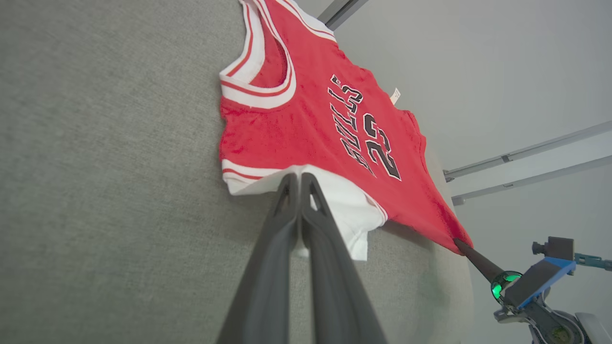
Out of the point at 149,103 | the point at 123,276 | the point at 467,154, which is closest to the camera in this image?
the point at 123,276

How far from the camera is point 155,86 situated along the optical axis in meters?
0.170

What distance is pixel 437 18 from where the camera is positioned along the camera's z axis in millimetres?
635

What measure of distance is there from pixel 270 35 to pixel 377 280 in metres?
0.309

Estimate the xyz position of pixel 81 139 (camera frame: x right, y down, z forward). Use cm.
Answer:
(-13.2, -1.5, 13.3)

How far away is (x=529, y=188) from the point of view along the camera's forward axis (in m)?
1.177

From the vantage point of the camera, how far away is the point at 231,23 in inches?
9.64

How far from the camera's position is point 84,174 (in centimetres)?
13.0

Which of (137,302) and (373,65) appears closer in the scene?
(137,302)

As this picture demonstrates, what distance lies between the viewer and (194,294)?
0.151 m

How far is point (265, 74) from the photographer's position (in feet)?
0.769

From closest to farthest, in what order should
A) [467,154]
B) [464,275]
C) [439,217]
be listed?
[439,217], [464,275], [467,154]

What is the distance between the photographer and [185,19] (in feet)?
0.680

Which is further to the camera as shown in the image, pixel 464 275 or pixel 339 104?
pixel 464 275

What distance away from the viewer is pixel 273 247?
6.7 cm

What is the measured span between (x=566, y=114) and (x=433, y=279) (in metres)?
1.026

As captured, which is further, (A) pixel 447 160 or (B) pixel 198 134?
(A) pixel 447 160

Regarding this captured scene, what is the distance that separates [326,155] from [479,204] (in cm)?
152.8

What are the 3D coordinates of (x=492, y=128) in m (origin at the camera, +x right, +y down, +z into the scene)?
(0.798, -0.156, 0.973)

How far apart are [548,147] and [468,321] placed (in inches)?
40.00

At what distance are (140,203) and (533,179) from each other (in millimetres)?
1620

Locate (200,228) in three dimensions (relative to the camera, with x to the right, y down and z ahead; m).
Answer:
(-0.074, 0.045, 0.165)

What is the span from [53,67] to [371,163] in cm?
31.1
